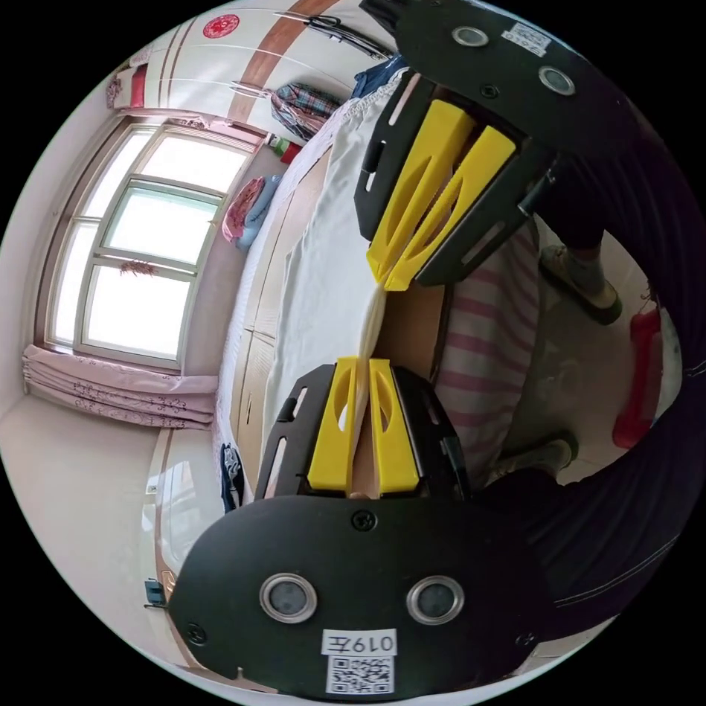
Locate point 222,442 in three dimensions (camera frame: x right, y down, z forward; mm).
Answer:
(-978, 658, 1303)

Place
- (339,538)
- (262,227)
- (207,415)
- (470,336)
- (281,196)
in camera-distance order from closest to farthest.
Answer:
(339,538) → (470,336) → (281,196) → (262,227) → (207,415)

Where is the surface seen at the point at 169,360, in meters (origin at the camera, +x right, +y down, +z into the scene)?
(-2.276, 0.072, 2.011)

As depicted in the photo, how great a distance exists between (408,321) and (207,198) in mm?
3281

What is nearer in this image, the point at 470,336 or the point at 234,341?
the point at 470,336

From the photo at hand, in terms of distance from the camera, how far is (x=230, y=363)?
148.3 cm

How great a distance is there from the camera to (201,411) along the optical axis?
1.925m

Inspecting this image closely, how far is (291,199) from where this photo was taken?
2.851 ft

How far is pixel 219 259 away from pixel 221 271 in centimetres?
16.0

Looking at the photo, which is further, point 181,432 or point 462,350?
point 181,432

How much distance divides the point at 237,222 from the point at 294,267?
6.087 ft

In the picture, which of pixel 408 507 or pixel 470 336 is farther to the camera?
pixel 470 336

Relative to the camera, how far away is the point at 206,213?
1980 mm

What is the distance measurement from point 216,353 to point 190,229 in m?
1.676

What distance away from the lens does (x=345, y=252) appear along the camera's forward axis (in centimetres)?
31.6

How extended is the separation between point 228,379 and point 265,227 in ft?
4.135

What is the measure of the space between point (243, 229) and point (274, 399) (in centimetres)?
201.0

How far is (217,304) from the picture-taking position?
2.106 m

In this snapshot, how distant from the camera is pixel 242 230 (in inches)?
65.95

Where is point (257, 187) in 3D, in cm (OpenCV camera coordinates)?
(-96.5, -167.4, 160.7)

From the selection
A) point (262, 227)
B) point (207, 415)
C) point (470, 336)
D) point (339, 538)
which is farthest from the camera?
point (207, 415)

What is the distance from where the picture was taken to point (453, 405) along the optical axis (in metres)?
0.205

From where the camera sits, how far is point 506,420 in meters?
0.244
